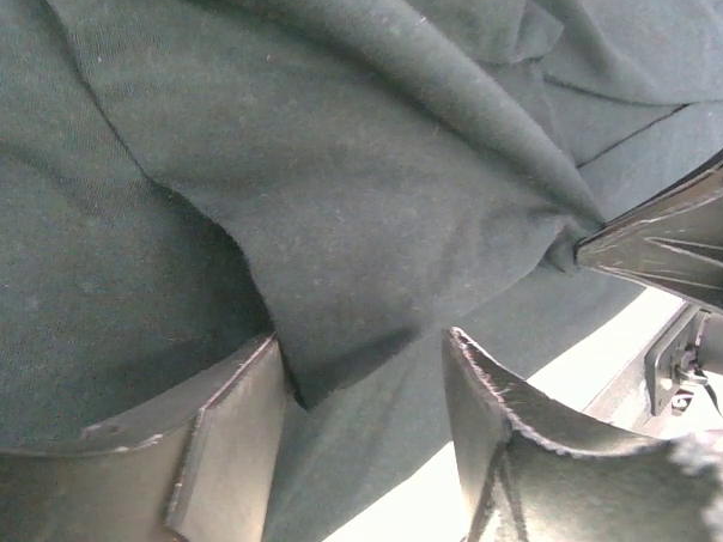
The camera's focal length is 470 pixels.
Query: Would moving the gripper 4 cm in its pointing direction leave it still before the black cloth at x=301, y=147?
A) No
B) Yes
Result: B
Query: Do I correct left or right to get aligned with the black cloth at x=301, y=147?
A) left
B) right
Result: A
